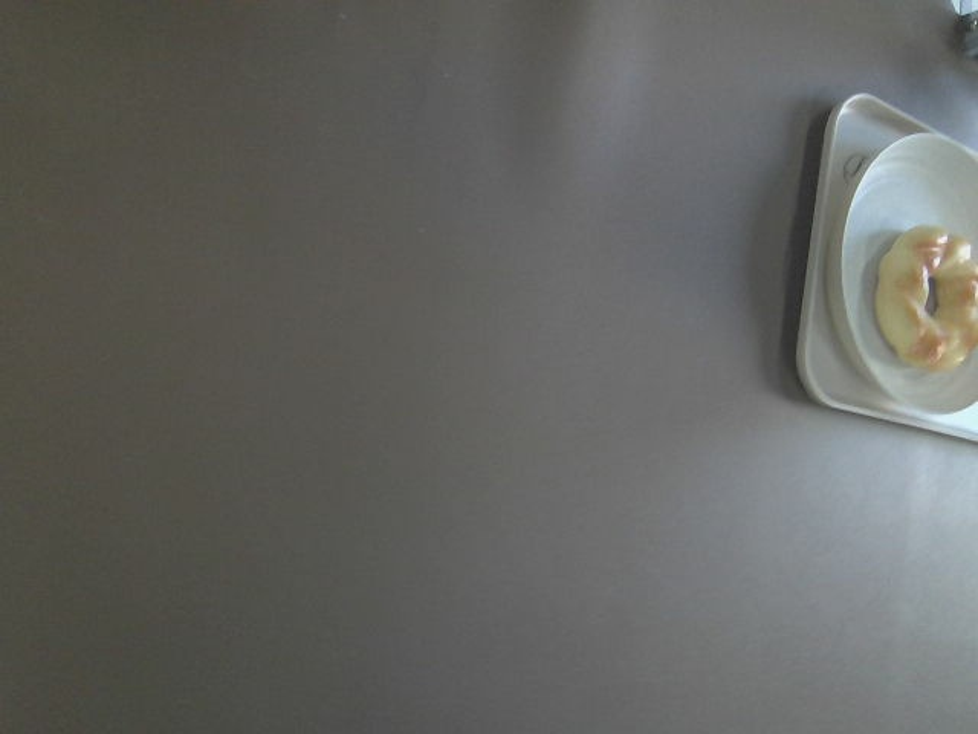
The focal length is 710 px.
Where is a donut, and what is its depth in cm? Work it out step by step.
Pixel: (928, 328)
Opposite edges: (926, 227), (926, 369)
Size in the image = 369 - 227 = 142 px
True size ≈ 9.8 cm
Distance = focal length · true size / size in the image = 710 · 9.8 / 142 = 49.0 cm
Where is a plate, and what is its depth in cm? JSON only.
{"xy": [922, 182], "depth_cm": 50.3}
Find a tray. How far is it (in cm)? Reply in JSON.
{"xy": [864, 126], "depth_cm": 48.0}
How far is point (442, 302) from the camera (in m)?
0.35
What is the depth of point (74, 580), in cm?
28.4
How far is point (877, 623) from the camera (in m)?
0.51
